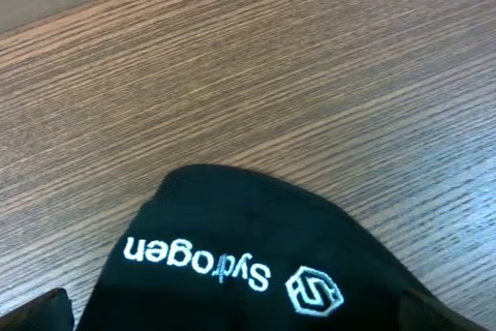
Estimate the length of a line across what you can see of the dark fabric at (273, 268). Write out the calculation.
Real size ≈ 10.1 cm
Edges: (103, 269), (404, 268)
Size in pixels = √((404 − 103)² + (269 − 268)²) = 301 px
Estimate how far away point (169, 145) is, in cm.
13.4
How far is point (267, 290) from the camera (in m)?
0.10
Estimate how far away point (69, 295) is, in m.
0.12
